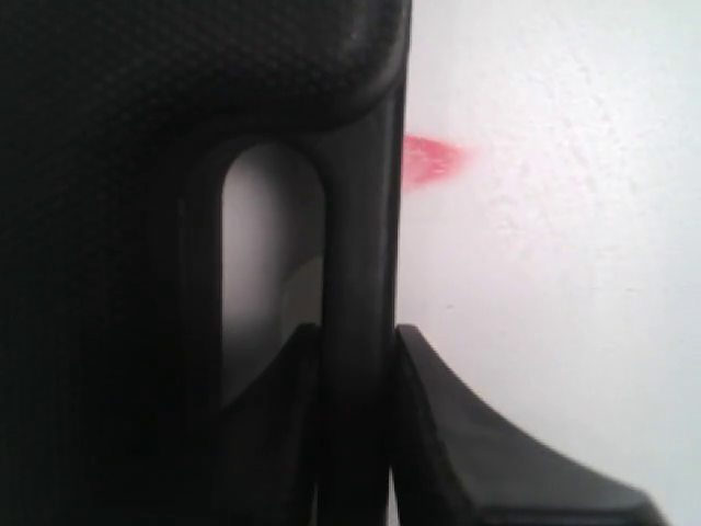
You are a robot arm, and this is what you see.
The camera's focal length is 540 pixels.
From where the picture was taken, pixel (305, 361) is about 4 inches away.
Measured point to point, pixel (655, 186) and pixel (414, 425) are 4 inches apart.
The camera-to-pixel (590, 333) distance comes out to 5 inches.
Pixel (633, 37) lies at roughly 5 inches from the camera.
